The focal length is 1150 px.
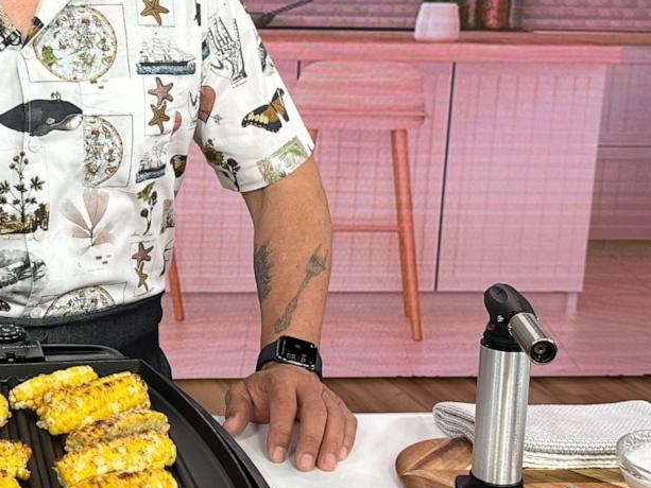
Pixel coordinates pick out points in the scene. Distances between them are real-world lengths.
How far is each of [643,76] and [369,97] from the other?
94 cm

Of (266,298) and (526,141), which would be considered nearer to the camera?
(266,298)

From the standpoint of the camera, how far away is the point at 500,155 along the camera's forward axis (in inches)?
150

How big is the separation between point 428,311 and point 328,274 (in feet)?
7.40

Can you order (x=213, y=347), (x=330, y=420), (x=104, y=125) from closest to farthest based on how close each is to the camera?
(x=330, y=420) < (x=104, y=125) < (x=213, y=347)

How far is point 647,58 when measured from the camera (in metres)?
3.89

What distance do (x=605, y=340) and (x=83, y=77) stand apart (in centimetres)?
274

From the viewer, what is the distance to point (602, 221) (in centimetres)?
395

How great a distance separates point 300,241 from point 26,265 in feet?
1.29

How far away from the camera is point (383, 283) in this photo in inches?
150

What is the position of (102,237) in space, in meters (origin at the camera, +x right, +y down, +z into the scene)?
(-0.30, -0.01, 1.54)

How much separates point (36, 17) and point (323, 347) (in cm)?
213

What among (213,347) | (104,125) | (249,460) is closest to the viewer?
(249,460)

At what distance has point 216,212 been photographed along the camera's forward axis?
3.62 m

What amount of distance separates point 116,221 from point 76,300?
0.40ft

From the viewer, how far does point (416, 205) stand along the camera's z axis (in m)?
3.78

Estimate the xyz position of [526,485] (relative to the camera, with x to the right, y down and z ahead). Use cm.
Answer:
(19, 23, 117)

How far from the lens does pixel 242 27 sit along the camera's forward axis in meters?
1.67

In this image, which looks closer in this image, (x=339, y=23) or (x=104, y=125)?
(x=104, y=125)

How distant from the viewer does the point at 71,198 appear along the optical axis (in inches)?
60.0

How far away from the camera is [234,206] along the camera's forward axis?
3.62m

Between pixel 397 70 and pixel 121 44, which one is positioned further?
pixel 397 70

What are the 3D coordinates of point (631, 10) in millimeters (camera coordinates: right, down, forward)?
(986, -770, 3954)
